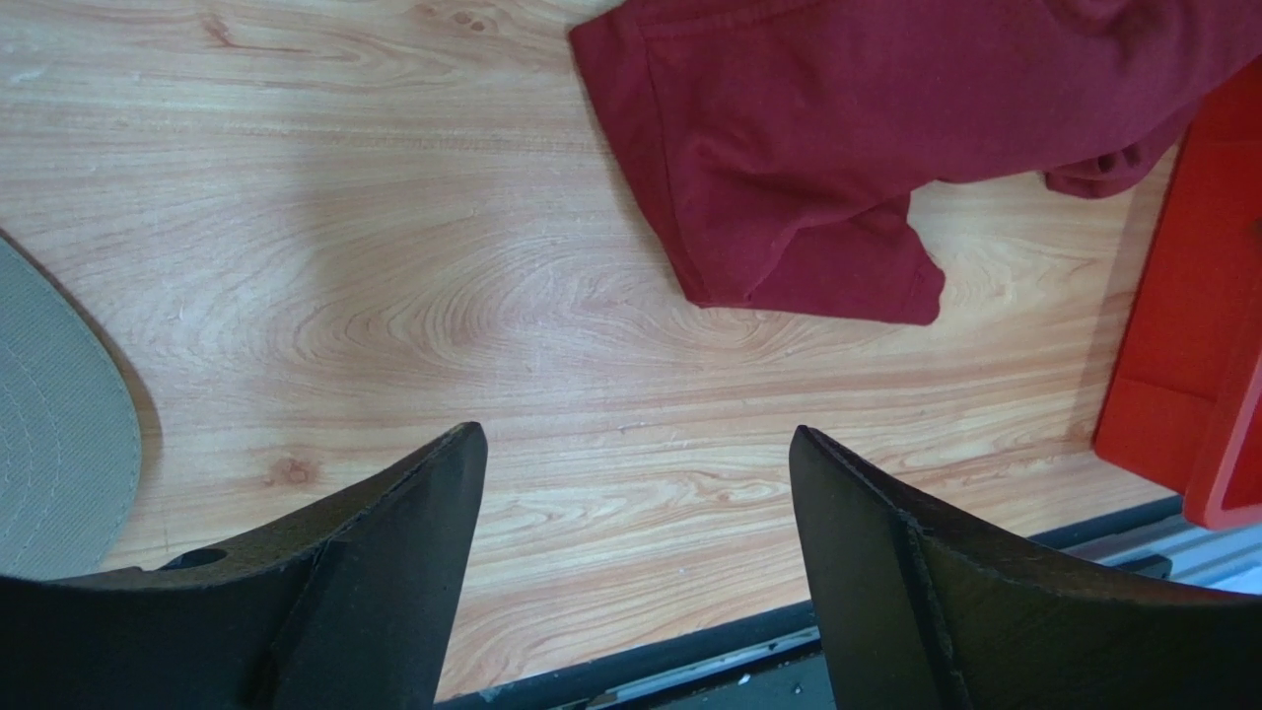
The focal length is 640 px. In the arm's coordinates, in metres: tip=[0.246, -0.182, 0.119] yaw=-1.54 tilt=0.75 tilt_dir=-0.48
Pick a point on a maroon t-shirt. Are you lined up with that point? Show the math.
Maroon t-shirt: at (830, 134)
Going straight down, the gripper lands at: (518, 347)
Gap right in the image: about 0.106 m
Gap up in the image: about 0.079 m
Image right, in the arm's axes = (cos(yaw), sin(yaw)) = (cos(-1.54), sin(-1.54)) = (0.031, -1.000)
Image up, in the arm's axes = (-sin(yaw), cos(yaw)) = (1.000, 0.031)
Move = gap right * image right + gap up * image up = 0.106 * (0.031, -1.000) + 0.079 * (1.000, 0.031) = (0.082, -0.104) m
New position = tip + move = (0.246, -0.182) + (0.082, -0.104) = (0.328, -0.286) m
Length of the move = sqrt(0.082^2 + (-0.104)^2) = 0.132 m
Lined up (within 0.02 m)? 0.132 >= 0.02, so no
